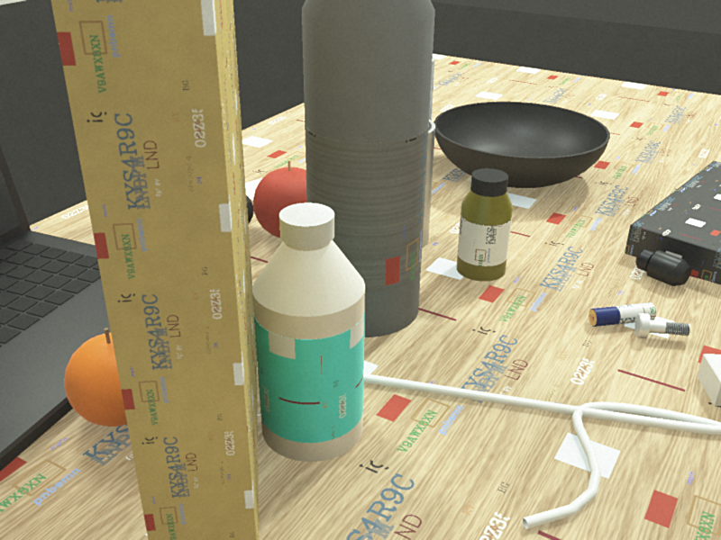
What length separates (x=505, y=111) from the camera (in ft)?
3.060

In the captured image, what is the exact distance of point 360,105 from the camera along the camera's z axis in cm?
49.5

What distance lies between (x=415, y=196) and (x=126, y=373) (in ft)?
0.913

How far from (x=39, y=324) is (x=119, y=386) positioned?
0.149m

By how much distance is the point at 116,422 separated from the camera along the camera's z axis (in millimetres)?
473

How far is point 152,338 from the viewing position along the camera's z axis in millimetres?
315

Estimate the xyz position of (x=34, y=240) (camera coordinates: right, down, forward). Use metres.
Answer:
(-0.294, -0.026, 0.692)

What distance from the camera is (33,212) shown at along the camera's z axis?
7.416 feet

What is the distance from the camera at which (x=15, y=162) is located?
2.610 metres

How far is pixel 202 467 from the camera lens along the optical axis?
35.2 centimetres

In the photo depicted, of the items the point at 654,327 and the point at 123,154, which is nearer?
the point at 123,154

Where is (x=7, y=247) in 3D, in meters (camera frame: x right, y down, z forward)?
(-0.312, -0.020, 0.678)

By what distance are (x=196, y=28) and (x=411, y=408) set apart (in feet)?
1.047

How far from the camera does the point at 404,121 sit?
50.8 centimetres

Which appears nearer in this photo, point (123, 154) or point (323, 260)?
point (123, 154)

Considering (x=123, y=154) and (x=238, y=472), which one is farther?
(x=238, y=472)

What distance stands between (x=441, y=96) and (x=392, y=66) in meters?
0.671
